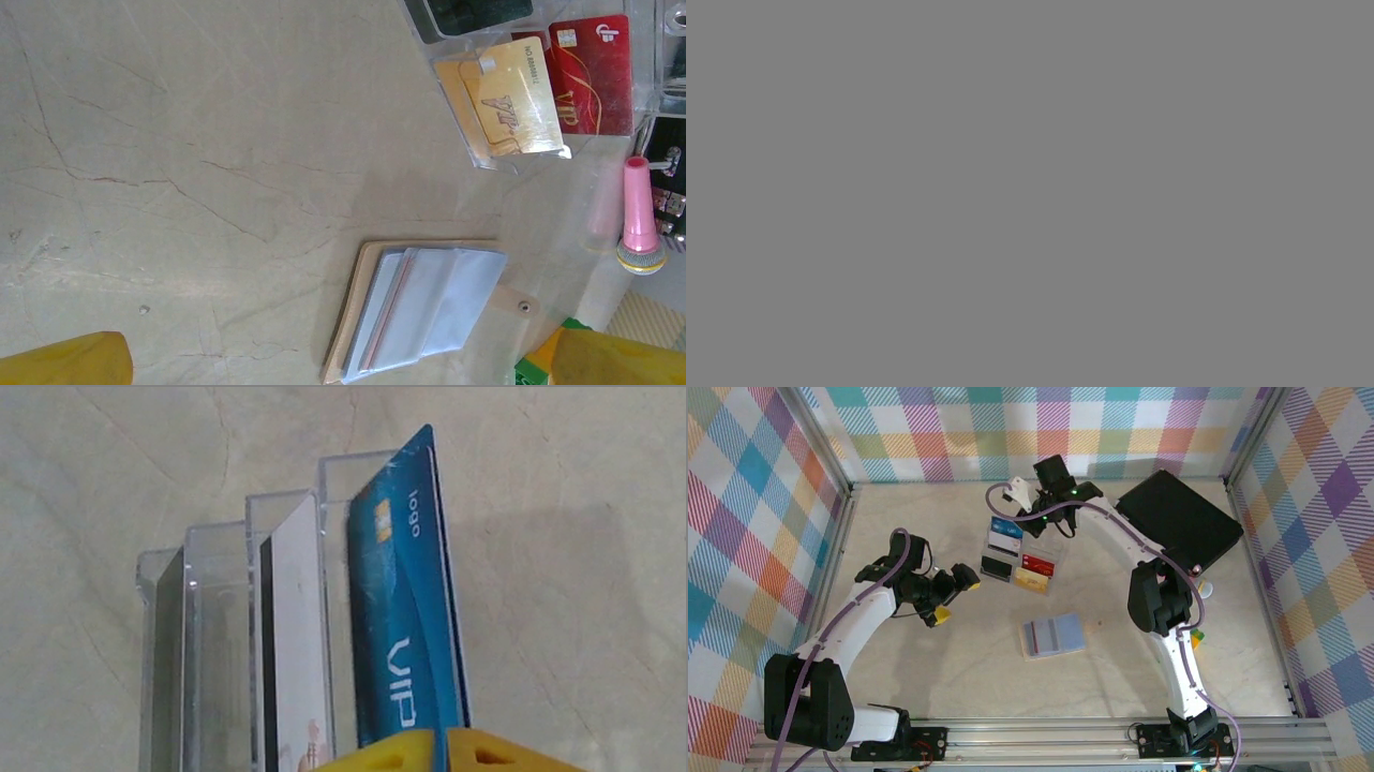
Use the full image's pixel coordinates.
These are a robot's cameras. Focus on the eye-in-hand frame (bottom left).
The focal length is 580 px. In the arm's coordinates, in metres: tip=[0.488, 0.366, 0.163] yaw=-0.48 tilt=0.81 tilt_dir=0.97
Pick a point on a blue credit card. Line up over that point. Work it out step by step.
Blue credit card: at (402, 615)
Spot straight below the gripper: (395, 756)
Gap right in the picture ~ -0.003 m
Gap up in the picture ~ 0.032 m
Picture right, in the arm's axes = (cos(yaw), sin(yaw)) = (cos(-0.48), sin(-0.48)) = (0.887, -0.462)
Picture up, in the arm's axes = (-sin(yaw), cos(yaw)) = (0.462, 0.887)
Move = gap right * picture right + gap up * picture up = -0.003 * (0.887, -0.462) + 0.032 * (0.462, 0.887) = (0.012, 0.030) m
Goal = tip + move = (0.488, 0.366) + (0.012, 0.030) = (0.500, 0.396) m
Distance to move = sqrt(0.012**2 + 0.030**2) = 0.032 m
Lined up already (within 0.02 m)? 0.032 >= 0.02, so no
